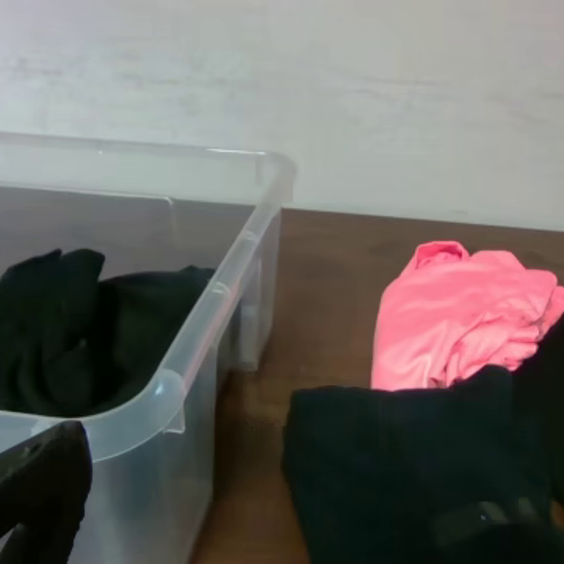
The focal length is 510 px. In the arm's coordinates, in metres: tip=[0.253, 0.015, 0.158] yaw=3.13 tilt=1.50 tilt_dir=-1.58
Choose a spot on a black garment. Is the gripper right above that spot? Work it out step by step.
Black garment: at (422, 455)
Where the gripper would land: below the image
Offset right in the image ≈ 0.042 m
Offset up in the image ≈ 0.113 m
Image right, in the arm's axes = (cos(yaw), sin(yaw)) = (cos(3.13), sin(3.13)) = (-1.000, 0.012)
Image up, in the arm's axes = (-sin(yaw), cos(yaw)) = (-0.012, -1.000)
Move = offset right * image right + offset up * image up = 0.042 * (-1.000, 0.012) + 0.113 * (-0.012, -1.000) = (-0.043, -0.112) m
Target = tip + move = (0.253, 0.015) + (-0.043, -0.112) = (0.210, -0.097) m
Length of the move = sqrt((-0.043)^2 + (-0.112)^2) = 0.120 m
Lined up (within 0.02 m)? 0.120 >= 0.02, so no
